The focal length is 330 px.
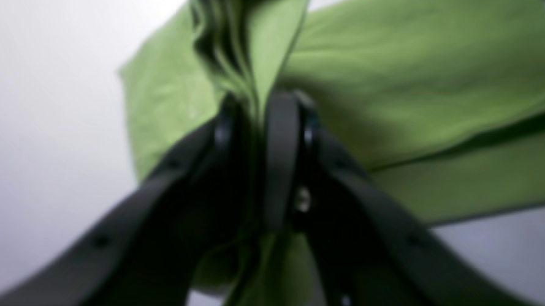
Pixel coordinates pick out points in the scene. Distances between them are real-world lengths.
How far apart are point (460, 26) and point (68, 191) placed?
28.3 cm

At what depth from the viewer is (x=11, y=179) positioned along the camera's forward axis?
24.9 centimetres

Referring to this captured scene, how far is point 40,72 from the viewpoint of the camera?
0.239 m

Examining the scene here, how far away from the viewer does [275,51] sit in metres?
0.114

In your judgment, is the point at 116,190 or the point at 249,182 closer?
the point at 249,182

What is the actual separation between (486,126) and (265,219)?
0.538ft

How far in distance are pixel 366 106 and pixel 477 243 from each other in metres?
0.106

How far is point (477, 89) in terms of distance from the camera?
7.73 inches

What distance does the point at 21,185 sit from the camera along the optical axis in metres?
0.248

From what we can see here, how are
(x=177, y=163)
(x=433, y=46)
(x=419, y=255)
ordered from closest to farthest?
(x=419, y=255) → (x=177, y=163) → (x=433, y=46)

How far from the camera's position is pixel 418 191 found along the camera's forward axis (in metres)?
0.210

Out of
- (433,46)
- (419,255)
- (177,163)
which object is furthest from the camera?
(433,46)

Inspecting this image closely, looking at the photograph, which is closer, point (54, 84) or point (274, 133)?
point (274, 133)

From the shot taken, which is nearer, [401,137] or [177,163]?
[177,163]

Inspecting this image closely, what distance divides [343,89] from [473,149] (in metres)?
0.086

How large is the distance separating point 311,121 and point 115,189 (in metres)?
0.189

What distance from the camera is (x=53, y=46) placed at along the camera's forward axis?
236 millimetres

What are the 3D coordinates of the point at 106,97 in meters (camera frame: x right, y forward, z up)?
(-0.119, 0.233, 0.040)

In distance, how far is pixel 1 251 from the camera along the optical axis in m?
0.254

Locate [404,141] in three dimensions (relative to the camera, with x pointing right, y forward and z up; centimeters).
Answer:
(8.0, 20.6, 0.7)

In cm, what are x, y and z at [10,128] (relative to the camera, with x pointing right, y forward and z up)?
(-20.1, 24.6, 1.9)

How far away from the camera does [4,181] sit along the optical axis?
250mm

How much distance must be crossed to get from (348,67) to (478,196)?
0.110m
